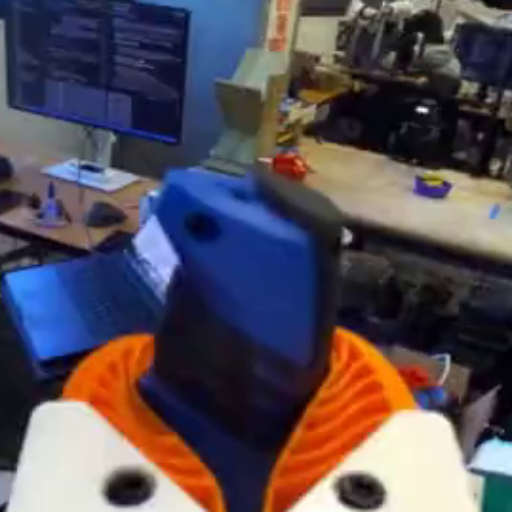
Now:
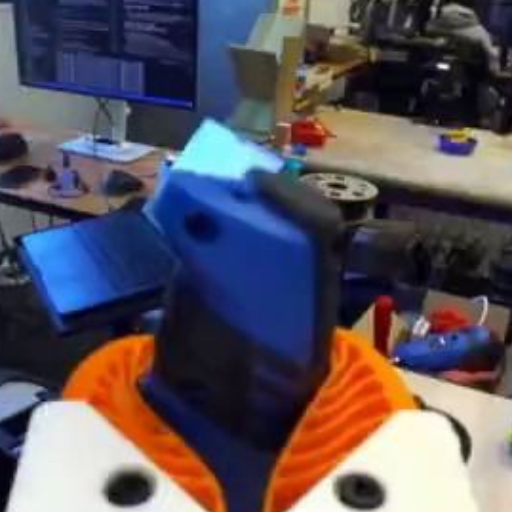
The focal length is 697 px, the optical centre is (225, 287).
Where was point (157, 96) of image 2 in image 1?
[142, 129]
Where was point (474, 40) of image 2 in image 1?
[455, 77]
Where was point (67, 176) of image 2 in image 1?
[51, 205]
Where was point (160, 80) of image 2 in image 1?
[147, 115]
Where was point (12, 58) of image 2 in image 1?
[2, 77]
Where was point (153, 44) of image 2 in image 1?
[141, 80]
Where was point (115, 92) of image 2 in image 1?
[102, 122]
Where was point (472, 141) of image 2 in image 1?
[447, 185]
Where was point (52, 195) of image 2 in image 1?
[35, 223]
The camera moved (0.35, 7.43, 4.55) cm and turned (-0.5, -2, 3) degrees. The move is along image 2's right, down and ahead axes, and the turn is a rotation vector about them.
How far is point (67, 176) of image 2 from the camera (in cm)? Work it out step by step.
In image 1: (51, 205)
Lens distortion: small
With the camera's turn undone = (51, 205) rotated by (0.5, 2, -3) degrees = (72, 208)
Shift in y = 208 - 176 = 32 px
Pixels from centre = 208 - 287 = -79 px
Depth = (focal length · move down - pixels from centre · move ahead) / shift = (697 · 7.43 - (-79) · 4.55) / 32 = (5178.71 - (-359.45)) / 32 = 5538.16 / 32 = 173.1 cm
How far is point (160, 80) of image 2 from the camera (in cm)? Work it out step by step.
In image 1: (147, 115)
Lens distortion: small
With the camera's turn undone = (147, 115) rotated by (0.5, 2, -3) degrees = (162, 113)
Shift in y = 113 - 80 = 33 px
Pixels from centre = 113 - 287 = -174 px
Depth = (focal length · move down - pixels from centre · move ahead) / shift = (697 · 7.43 - (-174) · 4.55) / 33 = (5178.71 - (-791.7)) / 33 = 5970.41 / 33 = 180.9 cm
